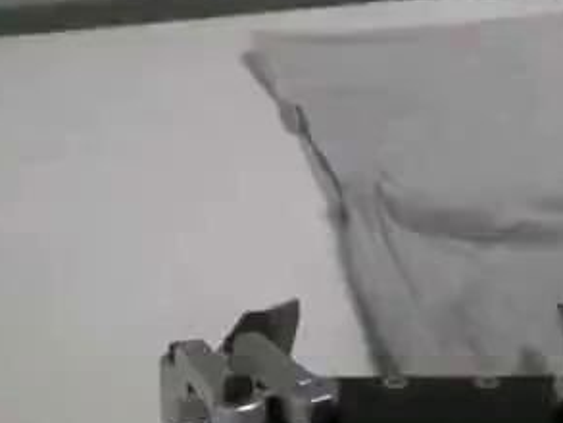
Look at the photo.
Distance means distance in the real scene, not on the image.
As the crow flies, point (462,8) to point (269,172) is 289 millimeters.
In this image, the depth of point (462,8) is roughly 534 millimeters.
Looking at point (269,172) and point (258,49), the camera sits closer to point (269,172).
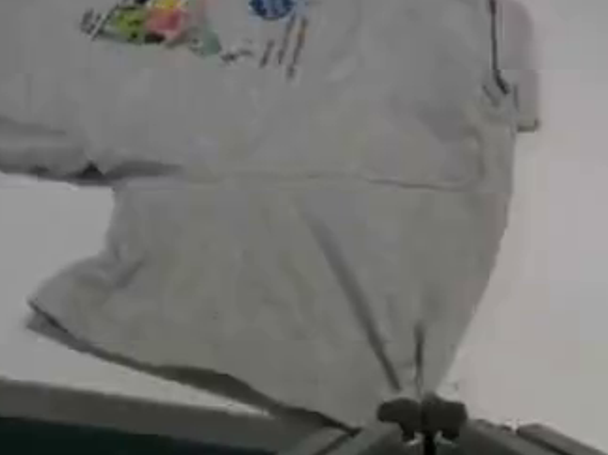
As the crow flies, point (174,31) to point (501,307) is 313 millimeters.
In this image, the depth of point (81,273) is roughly 282 millimeters.
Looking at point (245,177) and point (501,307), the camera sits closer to point (501,307).
